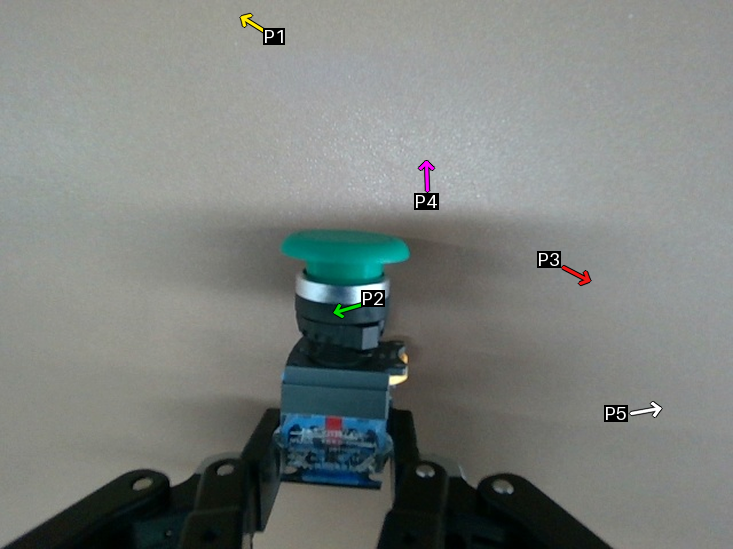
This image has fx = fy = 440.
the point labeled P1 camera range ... 152 mm.
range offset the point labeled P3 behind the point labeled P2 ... 22 mm.
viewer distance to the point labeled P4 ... 154 mm.
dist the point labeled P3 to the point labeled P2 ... 91 mm.
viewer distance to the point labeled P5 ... 161 mm.
